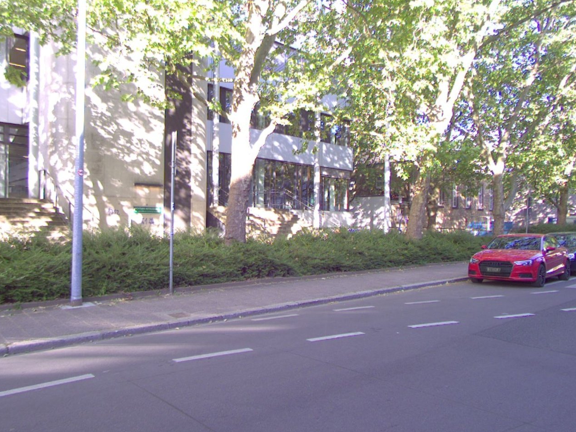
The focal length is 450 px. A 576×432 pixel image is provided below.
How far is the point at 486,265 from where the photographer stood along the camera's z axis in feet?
42.9

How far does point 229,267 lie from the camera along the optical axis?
10.4 m

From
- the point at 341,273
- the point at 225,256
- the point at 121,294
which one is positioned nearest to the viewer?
the point at 121,294

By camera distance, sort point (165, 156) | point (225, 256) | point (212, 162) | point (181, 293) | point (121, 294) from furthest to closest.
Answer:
1. point (212, 162)
2. point (165, 156)
3. point (225, 256)
4. point (181, 293)
5. point (121, 294)

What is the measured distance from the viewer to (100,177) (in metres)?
16.1

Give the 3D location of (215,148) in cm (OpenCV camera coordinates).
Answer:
(-344, -307, 2124)

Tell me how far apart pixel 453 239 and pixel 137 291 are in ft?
51.4

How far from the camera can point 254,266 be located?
10950 mm

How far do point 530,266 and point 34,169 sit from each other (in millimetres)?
15826

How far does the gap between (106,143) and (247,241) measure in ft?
26.1

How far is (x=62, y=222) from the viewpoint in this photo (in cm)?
1428

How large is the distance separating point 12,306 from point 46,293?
0.66m

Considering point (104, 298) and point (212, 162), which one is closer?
point (104, 298)

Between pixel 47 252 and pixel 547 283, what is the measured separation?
41.2ft

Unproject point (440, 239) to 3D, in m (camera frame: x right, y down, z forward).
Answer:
(5.80, 0.87, 18.29)

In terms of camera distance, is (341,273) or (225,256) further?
(341,273)

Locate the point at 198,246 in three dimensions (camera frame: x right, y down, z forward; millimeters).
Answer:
(-2125, 689, 10549)

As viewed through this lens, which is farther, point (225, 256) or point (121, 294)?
point (225, 256)

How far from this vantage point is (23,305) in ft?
23.2

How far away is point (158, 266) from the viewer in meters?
9.21

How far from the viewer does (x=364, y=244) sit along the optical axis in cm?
1534

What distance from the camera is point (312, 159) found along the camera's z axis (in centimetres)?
3219

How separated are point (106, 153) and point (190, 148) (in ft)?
12.5
